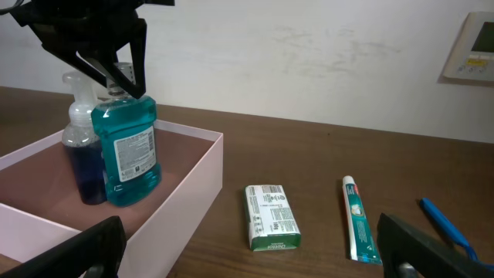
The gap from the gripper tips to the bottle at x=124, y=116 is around 9 in.
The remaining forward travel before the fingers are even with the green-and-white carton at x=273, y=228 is 6 in.
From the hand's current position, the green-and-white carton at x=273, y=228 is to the right.
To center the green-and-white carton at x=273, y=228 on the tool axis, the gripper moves 1 in to the right and 5 in down.
